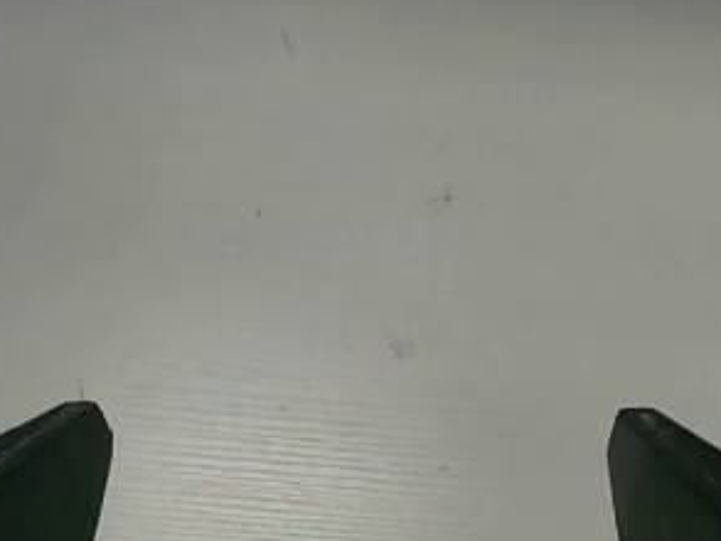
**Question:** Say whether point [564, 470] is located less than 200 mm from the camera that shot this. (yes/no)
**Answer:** no

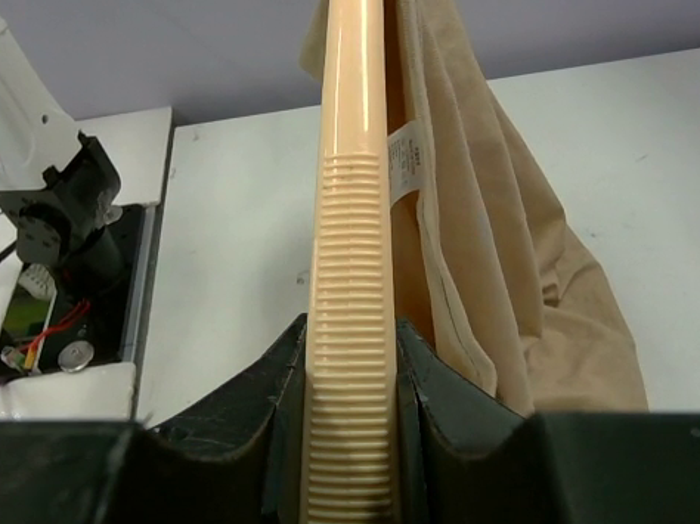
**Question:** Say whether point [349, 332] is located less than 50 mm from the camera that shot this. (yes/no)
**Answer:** no

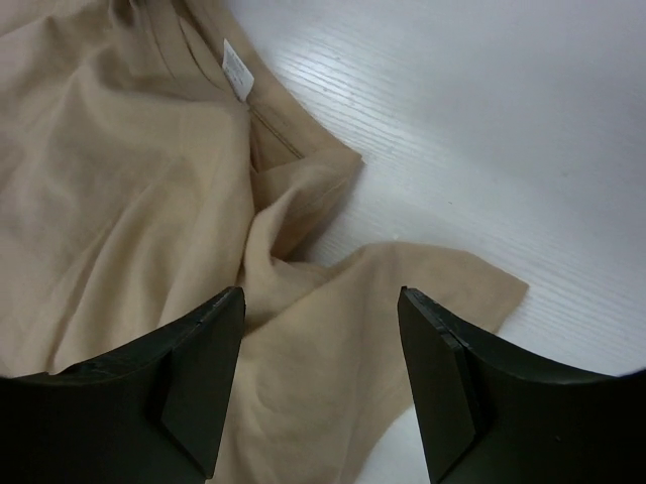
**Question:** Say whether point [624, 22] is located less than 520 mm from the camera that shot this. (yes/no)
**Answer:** yes

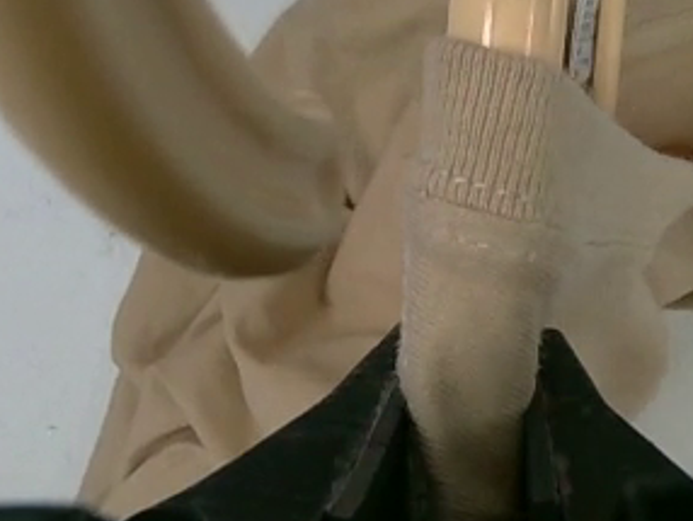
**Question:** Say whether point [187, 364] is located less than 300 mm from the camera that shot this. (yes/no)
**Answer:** no

